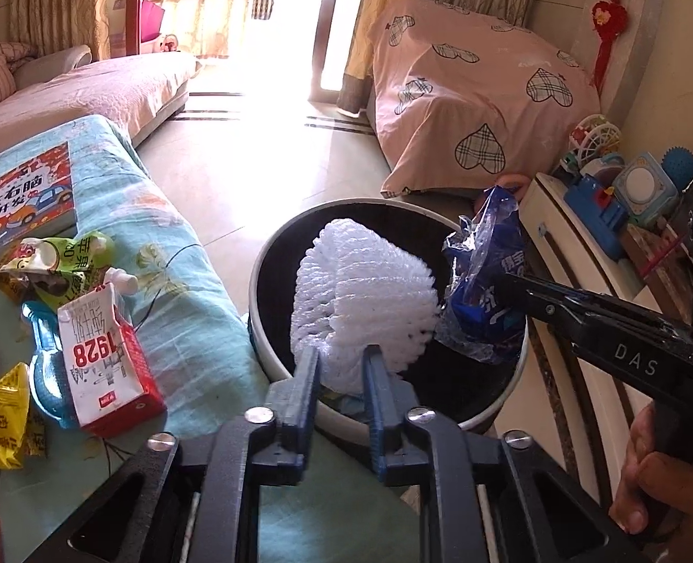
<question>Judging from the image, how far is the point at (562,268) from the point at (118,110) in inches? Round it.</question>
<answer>About 65 in.</answer>
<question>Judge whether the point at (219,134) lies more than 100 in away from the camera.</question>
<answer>No.</answer>
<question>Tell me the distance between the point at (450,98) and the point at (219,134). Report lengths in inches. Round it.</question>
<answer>About 44 in.</answer>
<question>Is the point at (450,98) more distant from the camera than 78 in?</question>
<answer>No.</answer>
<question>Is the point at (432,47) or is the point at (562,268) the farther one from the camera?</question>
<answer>The point at (432,47).</answer>
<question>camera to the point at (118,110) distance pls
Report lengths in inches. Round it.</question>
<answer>About 33 in.</answer>
